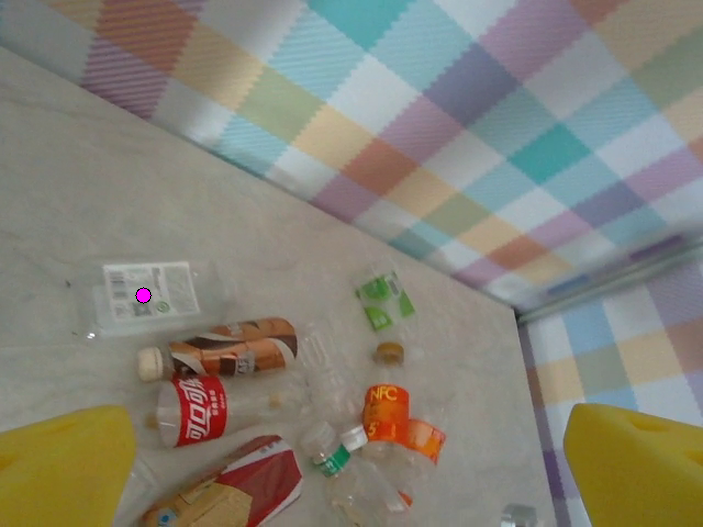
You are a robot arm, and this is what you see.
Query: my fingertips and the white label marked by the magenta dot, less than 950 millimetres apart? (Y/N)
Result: Y
